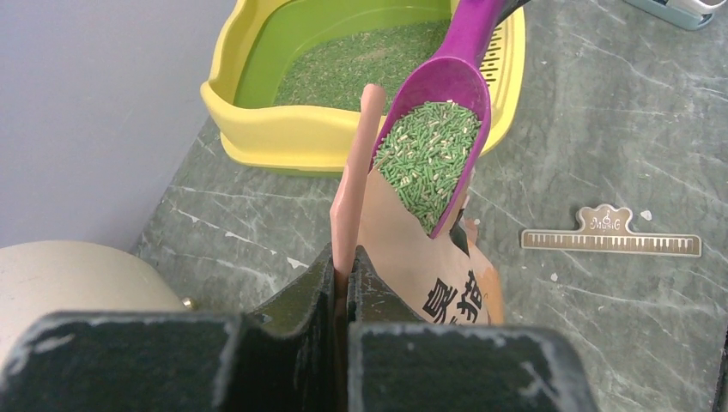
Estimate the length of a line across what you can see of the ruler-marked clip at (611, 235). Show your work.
Actual size: about 4.3 cm
Edge pixels: (610, 252), (613, 207)
Apparent size = sqrt((613 - 610)^2 + (252 - 207)^2) = 45 px
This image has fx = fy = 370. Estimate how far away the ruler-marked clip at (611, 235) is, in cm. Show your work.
Distance from the camera = focal length * actual size / apparent size = 370 * 4.3 / 45 = 35.4 cm
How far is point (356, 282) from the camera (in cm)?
10.2
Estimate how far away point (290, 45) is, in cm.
57.6
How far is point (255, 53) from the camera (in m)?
0.534
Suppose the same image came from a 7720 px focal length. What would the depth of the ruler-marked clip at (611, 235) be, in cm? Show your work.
Distance from the camera = focal length * actual size / apparent size = 7720 * 4.3 / 45 = 737.7 cm
